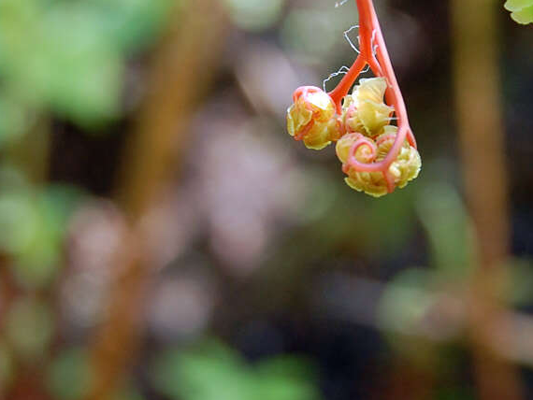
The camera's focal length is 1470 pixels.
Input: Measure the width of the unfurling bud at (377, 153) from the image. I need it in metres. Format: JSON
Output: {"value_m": 0.010}
